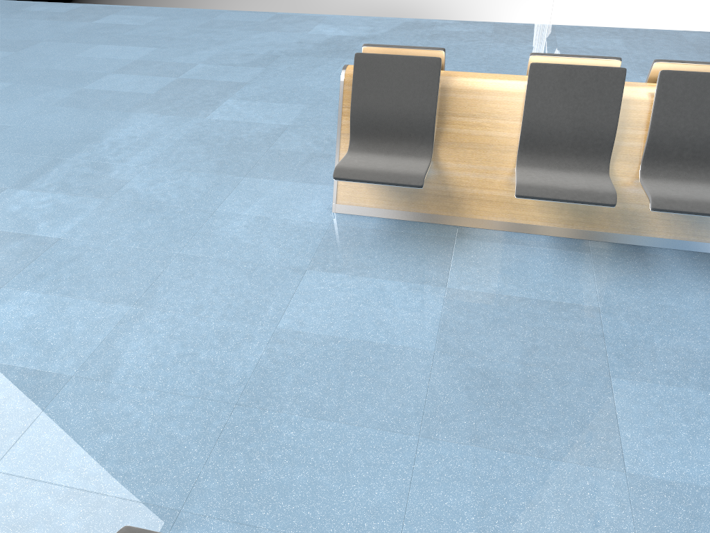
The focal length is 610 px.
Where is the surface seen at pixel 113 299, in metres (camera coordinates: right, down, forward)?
(-1.20, 0.16, 3.05)

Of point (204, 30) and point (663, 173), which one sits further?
point (204, 30)

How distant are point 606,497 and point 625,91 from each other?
2.18 meters

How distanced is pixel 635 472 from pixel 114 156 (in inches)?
154

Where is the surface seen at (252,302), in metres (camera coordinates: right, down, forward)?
(-0.51, 0.18, 3.03)

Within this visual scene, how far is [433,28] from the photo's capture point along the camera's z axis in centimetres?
768

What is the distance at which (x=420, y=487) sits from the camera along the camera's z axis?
214 centimetres

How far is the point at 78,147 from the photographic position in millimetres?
4637

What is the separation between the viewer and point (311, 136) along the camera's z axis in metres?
4.79

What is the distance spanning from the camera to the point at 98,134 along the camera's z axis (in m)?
4.84

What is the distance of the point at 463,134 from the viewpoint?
3507mm

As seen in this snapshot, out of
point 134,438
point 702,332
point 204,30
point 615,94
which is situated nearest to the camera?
point 134,438

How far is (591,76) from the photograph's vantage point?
324 cm

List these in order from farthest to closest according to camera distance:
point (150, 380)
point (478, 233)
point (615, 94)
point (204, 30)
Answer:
point (204, 30) → point (478, 233) → point (615, 94) → point (150, 380)

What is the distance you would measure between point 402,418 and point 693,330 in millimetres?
1469

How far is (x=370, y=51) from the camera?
11.9ft

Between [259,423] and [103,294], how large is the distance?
123 centimetres

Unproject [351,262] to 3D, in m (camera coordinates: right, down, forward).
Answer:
(-0.02, -0.02, 3.31)

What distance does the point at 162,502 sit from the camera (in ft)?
6.87

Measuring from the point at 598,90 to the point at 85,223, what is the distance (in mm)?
3005

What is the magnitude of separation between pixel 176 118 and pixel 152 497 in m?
3.73

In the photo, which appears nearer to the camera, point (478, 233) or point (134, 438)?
point (134, 438)

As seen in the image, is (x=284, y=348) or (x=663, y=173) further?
(x=663, y=173)
